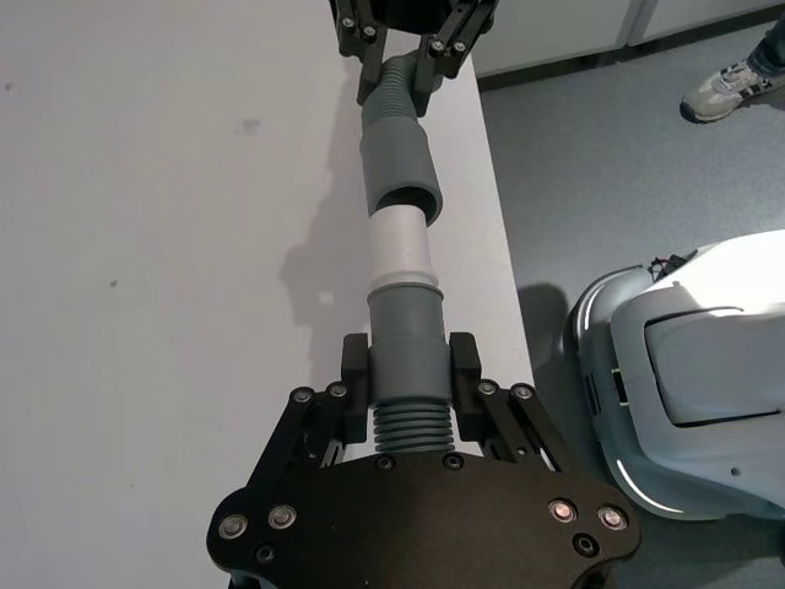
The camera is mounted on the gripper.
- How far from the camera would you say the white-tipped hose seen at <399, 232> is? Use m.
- Around 0.185 metres
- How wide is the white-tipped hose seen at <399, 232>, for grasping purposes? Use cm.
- Around 2.1 centimetres
